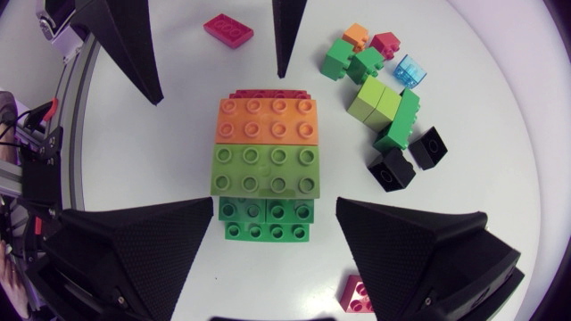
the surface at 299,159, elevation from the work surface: 0.060 m
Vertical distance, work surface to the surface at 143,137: 0.000 m
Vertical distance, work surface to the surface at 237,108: 0.058 m
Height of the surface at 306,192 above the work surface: 0.060 m
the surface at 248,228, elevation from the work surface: 0.022 m
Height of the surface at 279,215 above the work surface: 0.036 m
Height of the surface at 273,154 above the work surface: 0.061 m
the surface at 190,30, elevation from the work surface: 0.000 m
